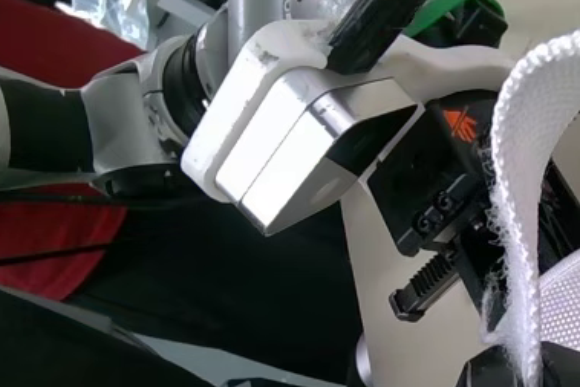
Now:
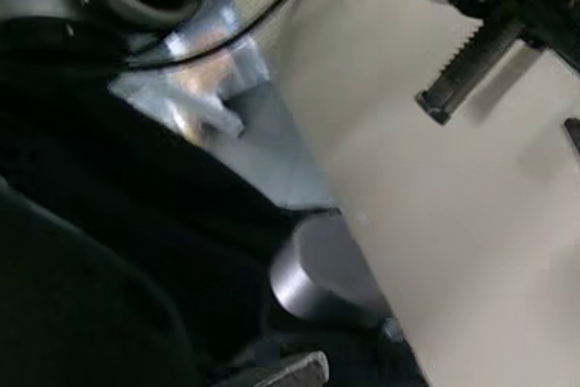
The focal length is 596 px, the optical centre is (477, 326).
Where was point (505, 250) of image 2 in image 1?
out of view
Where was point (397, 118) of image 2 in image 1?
hidden
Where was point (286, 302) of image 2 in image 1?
[365, 375]
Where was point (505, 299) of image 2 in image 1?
out of view
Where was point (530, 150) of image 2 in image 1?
hidden
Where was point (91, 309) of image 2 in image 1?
out of view
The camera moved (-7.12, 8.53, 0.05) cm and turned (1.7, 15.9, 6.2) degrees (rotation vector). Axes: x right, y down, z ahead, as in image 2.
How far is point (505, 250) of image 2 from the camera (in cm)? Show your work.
Same point in image 1: out of view, so can't triangulate
Depth ≈ 24.2 cm
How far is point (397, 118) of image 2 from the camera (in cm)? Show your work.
Same point in image 1: hidden, so can't triangulate
Depth ≈ 29.1 cm
